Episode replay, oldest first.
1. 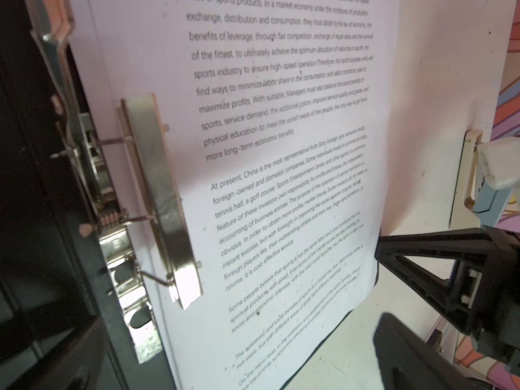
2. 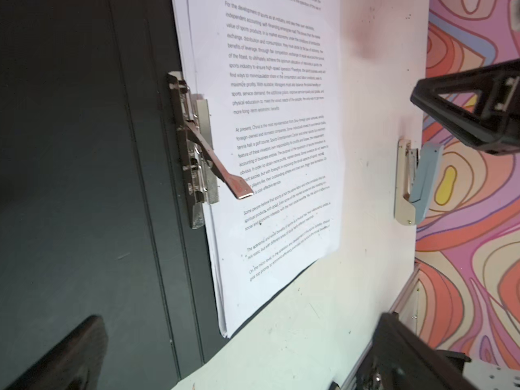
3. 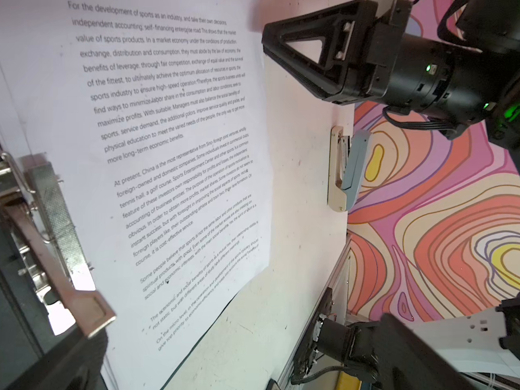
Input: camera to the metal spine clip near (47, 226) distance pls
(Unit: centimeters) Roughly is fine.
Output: The estimated depth of the metal spine clip near (47, 226) from the camera is 12 cm.
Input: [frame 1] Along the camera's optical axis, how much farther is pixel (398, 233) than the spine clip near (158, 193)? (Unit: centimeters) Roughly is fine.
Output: The difference in camera distance, pixel (398, 233) minus the spine clip near (158, 193), is 21 cm.
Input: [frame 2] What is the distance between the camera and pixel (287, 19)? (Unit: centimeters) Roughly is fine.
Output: Relative to the camera, pixel (287, 19) sits at a depth of 24 cm.
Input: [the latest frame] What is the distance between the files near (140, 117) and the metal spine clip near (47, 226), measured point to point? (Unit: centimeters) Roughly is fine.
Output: The real-world distance between the files near (140, 117) and the metal spine clip near (47, 226) is approximately 7 cm.
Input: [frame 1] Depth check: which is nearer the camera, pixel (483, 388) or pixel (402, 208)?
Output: Comparing how far pixel (483, 388) and pixel (402, 208) are from the camera, the nearer is pixel (402, 208).
